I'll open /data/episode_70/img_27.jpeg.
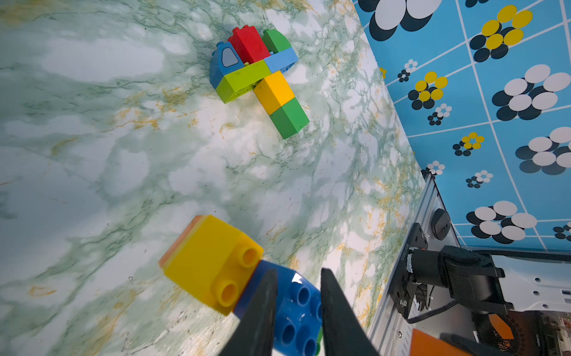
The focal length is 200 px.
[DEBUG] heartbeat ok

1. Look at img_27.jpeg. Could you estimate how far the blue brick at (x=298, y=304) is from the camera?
about 9.6 centimeters
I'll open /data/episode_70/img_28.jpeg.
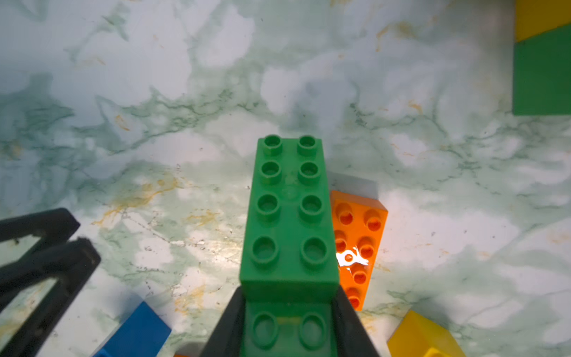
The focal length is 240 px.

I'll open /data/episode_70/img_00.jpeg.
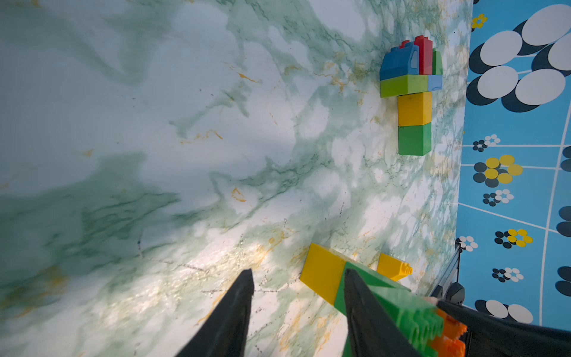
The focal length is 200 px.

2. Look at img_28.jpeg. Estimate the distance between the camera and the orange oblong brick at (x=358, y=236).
about 14.3 centimeters
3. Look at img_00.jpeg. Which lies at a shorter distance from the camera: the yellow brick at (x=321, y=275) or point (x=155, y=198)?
point (x=155, y=198)
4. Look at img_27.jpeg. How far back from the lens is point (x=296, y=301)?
about 9.4 centimeters
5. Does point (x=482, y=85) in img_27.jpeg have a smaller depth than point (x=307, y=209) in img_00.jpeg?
no
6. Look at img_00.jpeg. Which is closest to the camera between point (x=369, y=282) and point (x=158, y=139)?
point (x=158, y=139)
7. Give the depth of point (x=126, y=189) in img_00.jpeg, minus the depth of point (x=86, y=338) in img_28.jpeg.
-10.0 centimeters
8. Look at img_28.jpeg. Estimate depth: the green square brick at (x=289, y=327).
about 7.9 centimeters
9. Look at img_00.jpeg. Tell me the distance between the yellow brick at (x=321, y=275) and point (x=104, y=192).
about 15.3 centimeters
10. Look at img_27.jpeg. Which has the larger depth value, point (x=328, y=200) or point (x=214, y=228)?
point (x=328, y=200)
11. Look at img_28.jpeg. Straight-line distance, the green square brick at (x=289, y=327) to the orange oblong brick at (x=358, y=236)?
about 7.7 centimeters
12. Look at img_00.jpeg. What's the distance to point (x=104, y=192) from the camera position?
about 9.1 centimeters
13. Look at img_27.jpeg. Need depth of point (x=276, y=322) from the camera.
about 8.7 centimeters
